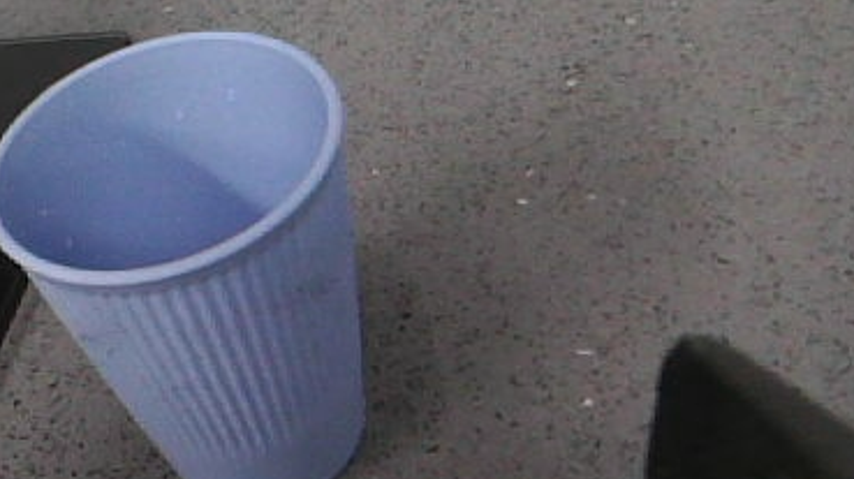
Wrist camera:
Operator: Which way to the light blue ribbed cup from the tool tip, left or right?
(A) left
(B) right
Robot: (A) left
Operator: Does the TCP fall short of the light blue ribbed cup after 110 mm along its heading?
(A) No
(B) Yes
Robot: (B) Yes
